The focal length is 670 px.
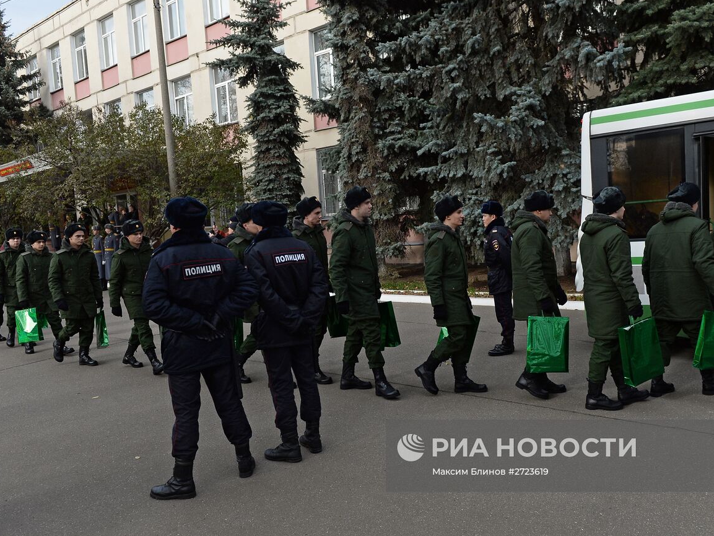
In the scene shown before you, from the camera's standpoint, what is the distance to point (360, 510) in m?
3.86

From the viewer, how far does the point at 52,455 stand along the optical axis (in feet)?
17.4

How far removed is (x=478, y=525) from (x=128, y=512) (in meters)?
2.09

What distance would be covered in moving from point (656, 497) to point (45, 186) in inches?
778

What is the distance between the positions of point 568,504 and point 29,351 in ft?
29.3

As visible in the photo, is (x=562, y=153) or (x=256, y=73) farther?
(x=256, y=73)

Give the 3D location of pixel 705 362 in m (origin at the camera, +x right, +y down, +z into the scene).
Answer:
(2.88, 0.78, 5.42)

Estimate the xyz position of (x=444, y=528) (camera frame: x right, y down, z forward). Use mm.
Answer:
(469, 1394, 3574)

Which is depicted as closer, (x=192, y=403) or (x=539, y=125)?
(x=192, y=403)

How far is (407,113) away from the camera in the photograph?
14503 millimetres

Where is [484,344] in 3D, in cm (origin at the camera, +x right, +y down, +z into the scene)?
(164, 99, 856)

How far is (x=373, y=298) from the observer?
6255mm

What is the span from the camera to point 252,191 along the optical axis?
19742 millimetres

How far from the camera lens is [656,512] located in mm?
3558

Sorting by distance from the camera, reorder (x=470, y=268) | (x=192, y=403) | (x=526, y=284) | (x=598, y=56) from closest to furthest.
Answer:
(x=192, y=403), (x=526, y=284), (x=598, y=56), (x=470, y=268)

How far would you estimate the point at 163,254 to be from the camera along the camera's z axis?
13.9 feet

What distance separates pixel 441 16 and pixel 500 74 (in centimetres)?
179

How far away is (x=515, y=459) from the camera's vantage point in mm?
4489

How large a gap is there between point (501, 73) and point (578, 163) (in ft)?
7.45

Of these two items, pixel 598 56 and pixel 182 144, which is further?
pixel 182 144

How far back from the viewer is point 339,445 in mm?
5014

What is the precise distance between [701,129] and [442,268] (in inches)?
132

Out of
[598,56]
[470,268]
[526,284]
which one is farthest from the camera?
[470,268]
